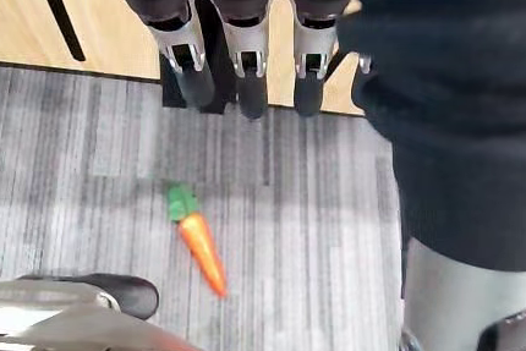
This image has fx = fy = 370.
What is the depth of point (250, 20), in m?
0.137
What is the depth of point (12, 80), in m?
0.582
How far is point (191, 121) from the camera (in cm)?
65.0
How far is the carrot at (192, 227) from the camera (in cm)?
61.3
